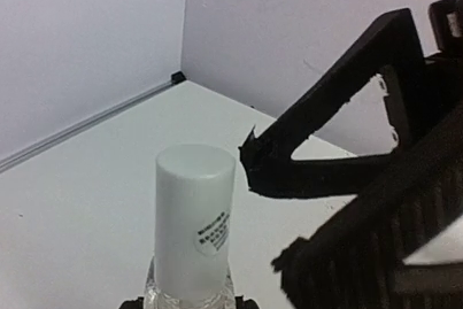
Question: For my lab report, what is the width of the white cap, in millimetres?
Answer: ~14 millimetres

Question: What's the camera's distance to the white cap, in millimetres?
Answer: ~70 millimetres

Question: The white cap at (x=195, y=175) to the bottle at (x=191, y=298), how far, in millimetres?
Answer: ~27 millimetres

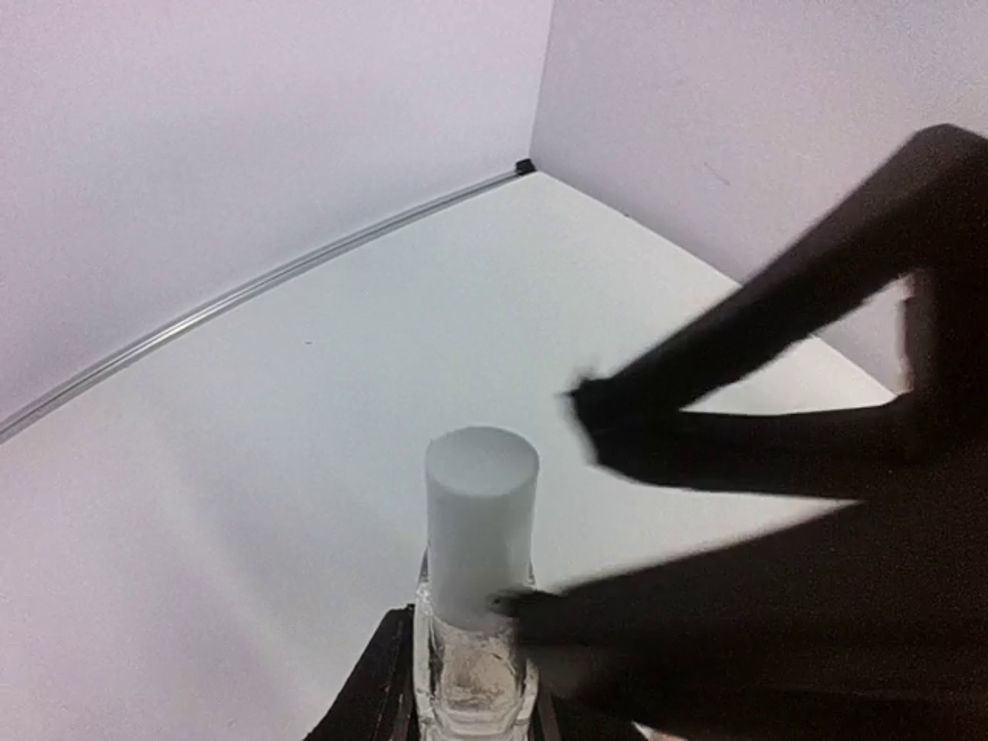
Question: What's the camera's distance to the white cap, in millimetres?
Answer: ~67 millimetres

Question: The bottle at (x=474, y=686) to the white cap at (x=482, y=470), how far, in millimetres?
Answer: ~36 millimetres

